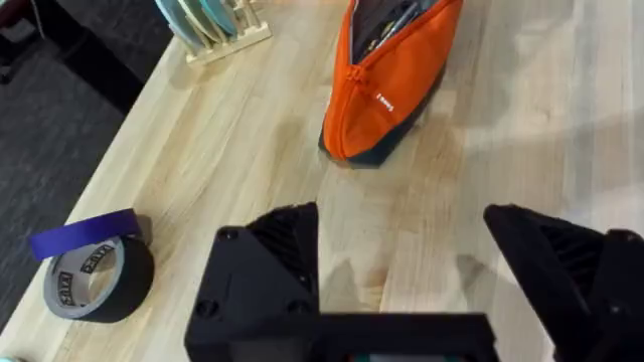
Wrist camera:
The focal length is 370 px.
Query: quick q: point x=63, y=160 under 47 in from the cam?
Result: No
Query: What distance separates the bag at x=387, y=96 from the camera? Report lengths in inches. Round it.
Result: The camera is 14 in from the bag at x=387, y=96.
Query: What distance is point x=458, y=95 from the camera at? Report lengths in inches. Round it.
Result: Close to 16 in.
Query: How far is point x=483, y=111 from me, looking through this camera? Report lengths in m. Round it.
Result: Close to 0.39 m.
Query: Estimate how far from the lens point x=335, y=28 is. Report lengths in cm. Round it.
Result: 50 cm.
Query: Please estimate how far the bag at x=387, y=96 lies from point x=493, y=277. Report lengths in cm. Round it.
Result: The distance is about 19 cm.
